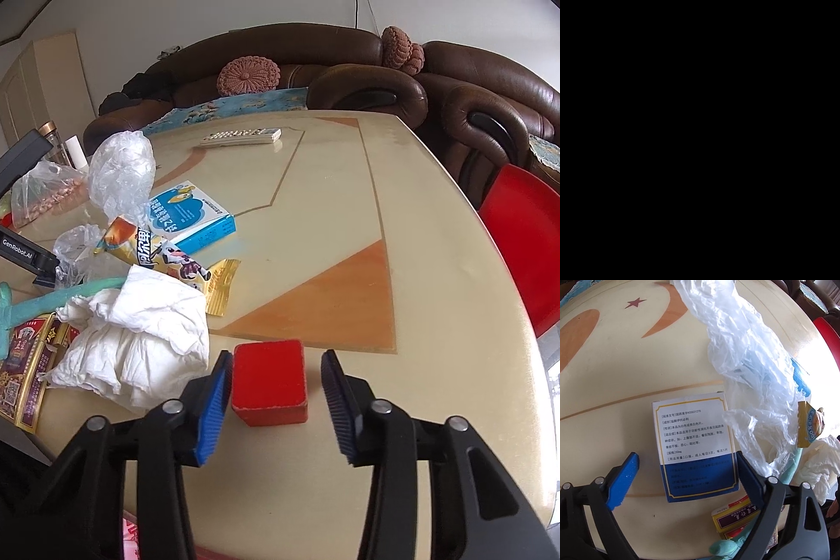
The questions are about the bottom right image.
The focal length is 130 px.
Along the viewing direction, how far away is point (x=645, y=341), in centimeters? Just the number.
22.1
Along the viewing direction, how far away is point (x=657, y=311), in centimeters? Just the number.
23.8
Along the viewing direction, how far away is point (x=660, y=317), in centimeters? Just the number.
23.5
Along the viewing direction, how far away is point (x=613, y=325), in centimeters? Just the number.
22.5
Along the viewing direction, how far away is point (x=628, y=356), in centimeters? Just the number.
21.4
